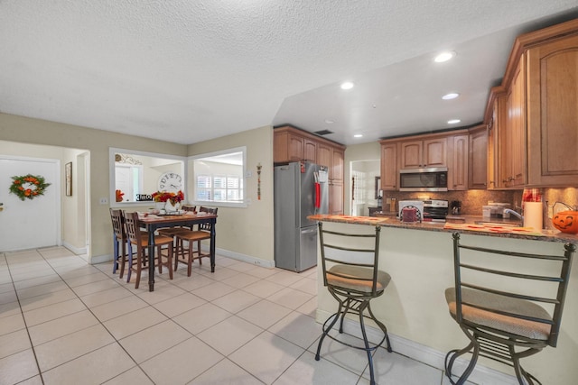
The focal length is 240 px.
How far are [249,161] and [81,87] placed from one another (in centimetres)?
235

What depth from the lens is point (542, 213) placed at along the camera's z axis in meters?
2.11

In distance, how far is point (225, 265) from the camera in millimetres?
4121

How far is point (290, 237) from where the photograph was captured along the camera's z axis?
12.6 ft

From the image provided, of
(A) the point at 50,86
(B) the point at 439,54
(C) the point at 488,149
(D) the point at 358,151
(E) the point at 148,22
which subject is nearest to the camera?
(E) the point at 148,22

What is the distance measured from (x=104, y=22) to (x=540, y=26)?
117 inches

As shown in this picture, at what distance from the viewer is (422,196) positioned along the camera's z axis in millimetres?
4668

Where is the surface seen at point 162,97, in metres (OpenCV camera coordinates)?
(-1.53, -1.15, 2.86)

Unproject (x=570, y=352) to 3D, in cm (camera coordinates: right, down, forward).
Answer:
(161, 92, 136)

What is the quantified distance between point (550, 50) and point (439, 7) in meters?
0.82

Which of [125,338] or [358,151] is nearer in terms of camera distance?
[125,338]

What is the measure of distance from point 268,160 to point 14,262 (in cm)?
480

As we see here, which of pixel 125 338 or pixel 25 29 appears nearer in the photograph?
pixel 25 29

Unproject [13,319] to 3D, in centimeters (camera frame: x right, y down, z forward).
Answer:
(-272, 126, 234)

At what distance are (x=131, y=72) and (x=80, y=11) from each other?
777 mm

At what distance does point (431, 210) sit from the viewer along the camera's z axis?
4.38 meters

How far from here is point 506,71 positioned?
2.11 metres

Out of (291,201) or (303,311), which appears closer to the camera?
(303,311)

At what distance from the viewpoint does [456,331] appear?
1.66 metres

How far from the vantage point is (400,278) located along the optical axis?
188cm

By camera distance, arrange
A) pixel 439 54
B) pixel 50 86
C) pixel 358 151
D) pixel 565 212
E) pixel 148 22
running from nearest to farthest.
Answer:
pixel 565 212
pixel 148 22
pixel 439 54
pixel 50 86
pixel 358 151

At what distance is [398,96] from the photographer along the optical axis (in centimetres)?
283

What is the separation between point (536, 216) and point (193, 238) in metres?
3.98
